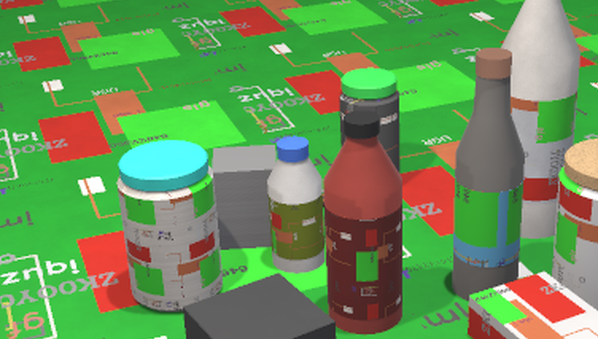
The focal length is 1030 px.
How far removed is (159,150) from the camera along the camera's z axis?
3.071 ft

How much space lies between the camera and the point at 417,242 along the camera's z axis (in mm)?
1042

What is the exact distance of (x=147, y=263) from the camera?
0.924 m

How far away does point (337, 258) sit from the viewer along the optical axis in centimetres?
88.0

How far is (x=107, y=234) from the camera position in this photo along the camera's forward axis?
1086 mm

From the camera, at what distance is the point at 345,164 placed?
85.1 cm

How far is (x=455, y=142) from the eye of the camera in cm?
125.3

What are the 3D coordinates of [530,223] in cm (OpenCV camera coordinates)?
(23.2, 5.4, 103.2)

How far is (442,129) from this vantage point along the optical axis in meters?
1.289

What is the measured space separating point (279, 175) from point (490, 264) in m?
0.212

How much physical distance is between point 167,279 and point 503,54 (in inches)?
14.00

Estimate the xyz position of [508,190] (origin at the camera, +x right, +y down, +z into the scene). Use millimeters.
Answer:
(181, 18, 888)

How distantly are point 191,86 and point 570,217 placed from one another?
2.364 feet

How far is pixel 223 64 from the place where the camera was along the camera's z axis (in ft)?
5.046

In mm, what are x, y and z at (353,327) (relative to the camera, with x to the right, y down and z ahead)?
(48, 138, 903)
